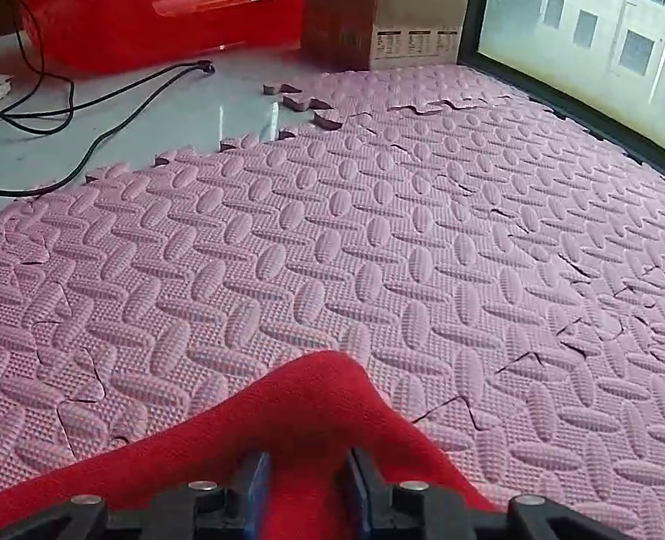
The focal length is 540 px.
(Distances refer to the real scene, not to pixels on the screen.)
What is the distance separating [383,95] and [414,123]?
2.84 inches

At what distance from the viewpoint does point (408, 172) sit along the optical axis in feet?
1.34

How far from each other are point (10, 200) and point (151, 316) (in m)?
0.18

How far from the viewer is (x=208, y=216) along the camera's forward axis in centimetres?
32.7

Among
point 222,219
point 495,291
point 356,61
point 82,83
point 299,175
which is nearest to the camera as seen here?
point 495,291

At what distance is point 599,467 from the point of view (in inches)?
8.14

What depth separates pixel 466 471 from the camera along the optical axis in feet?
0.66

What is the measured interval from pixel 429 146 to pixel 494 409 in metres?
0.28

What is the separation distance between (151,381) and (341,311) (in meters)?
0.10

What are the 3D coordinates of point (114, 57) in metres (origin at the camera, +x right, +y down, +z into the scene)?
(-0.252, -0.260, 0.567)

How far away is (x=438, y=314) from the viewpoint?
276 millimetres

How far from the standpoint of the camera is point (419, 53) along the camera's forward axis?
668 mm

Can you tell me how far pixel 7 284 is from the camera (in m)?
0.26

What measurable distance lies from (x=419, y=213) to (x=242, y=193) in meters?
0.12

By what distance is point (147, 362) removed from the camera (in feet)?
0.74

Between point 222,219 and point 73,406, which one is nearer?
point 73,406

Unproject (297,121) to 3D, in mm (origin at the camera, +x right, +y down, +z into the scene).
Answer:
(-31, -140, 491)

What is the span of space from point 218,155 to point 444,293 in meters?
0.21

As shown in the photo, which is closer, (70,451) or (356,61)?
(70,451)

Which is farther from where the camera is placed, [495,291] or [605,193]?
[605,193]

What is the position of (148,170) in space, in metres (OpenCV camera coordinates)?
(-0.132, -0.075, 0.371)

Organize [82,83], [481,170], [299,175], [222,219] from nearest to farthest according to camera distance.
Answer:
[222,219], [299,175], [481,170], [82,83]

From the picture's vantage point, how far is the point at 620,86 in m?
0.57
